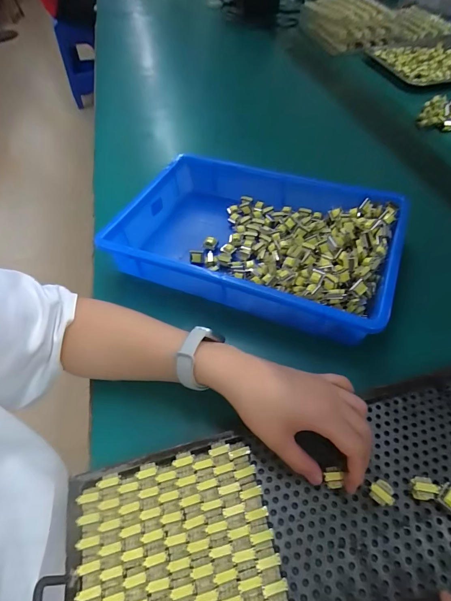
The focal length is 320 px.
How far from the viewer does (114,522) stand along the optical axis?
10.53 inches

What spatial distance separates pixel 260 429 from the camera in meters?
0.278

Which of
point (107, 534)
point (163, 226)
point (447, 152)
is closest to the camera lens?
point (107, 534)

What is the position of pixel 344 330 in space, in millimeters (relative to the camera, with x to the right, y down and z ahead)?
(129, 33, 343)

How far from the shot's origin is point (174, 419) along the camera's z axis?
13.86 inches

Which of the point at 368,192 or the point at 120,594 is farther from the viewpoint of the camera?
the point at 368,192

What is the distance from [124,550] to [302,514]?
0.497ft

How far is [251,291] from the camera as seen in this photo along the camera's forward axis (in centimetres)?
36.6

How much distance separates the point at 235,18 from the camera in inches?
53.43

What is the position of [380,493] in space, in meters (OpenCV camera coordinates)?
(0.134, 0.167, 0.265)

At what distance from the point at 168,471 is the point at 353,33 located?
1.104 meters

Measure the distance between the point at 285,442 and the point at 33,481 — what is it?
23.8 centimetres

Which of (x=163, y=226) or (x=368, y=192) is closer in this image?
(x=368, y=192)

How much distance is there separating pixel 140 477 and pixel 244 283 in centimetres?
22.1

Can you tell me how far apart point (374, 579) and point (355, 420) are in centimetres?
12.3

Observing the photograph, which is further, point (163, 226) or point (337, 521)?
point (163, 226)

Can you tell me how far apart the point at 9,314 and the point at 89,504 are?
179 millimetres

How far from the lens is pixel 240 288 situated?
372mm

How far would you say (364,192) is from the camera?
450 mm

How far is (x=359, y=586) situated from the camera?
0.240 m

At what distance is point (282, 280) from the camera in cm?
39.7

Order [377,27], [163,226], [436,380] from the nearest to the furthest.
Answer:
[436,380], [163,226], [377,27]

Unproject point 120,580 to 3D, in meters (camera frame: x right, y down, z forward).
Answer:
(-0.081, 0.218, 0.243)
